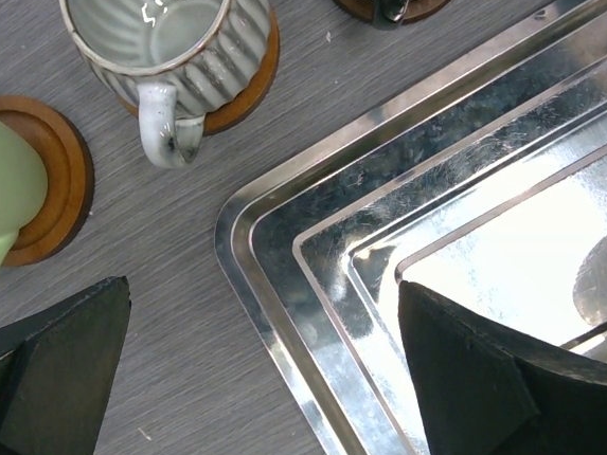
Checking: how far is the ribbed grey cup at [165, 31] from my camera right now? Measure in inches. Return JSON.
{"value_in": 10.8}

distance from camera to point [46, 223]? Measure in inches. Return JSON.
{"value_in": 10.8}

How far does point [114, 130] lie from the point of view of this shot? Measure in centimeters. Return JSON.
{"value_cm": 28.6}

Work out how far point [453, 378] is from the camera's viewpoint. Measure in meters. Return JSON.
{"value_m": 0.106}

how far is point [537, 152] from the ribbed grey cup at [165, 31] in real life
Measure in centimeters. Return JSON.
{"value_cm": 23.0}

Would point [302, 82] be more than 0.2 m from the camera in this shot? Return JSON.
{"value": true}

